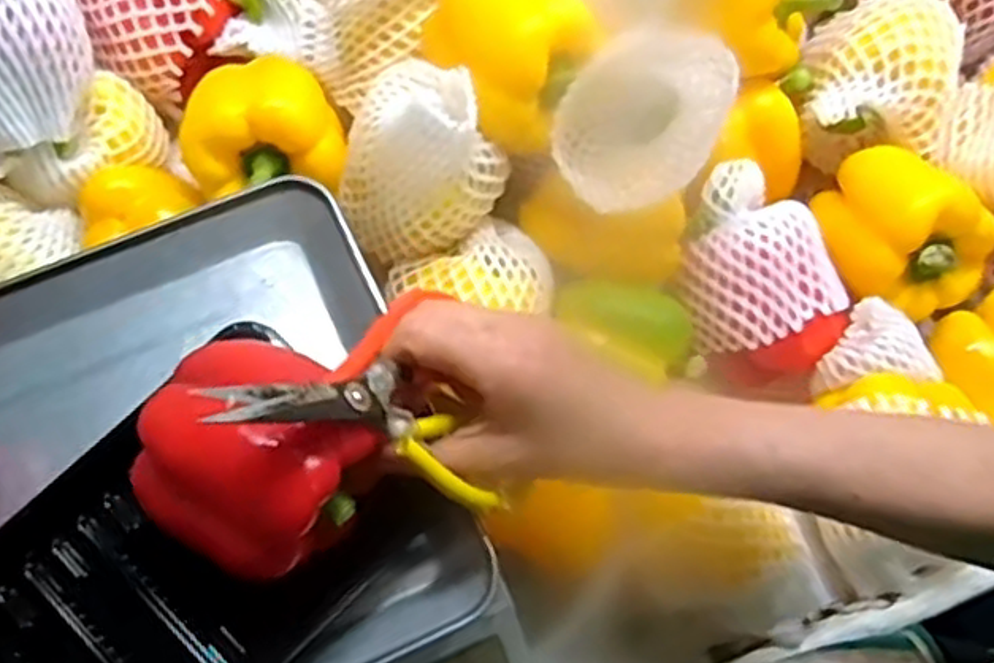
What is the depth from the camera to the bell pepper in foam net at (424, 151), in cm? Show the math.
Opposite edges: (382, 72), (459, 244)
Physical span parallel to the image plane ≈ 10.1 cm
Span in the image = √((459 − 382)² + (244 − 72)²) = 188 px
Focal length ≈ 920 px
Depth = focal length × physical span ÷ span in the image = 920 × 10.1 ÷ 188 = 49.4 cm
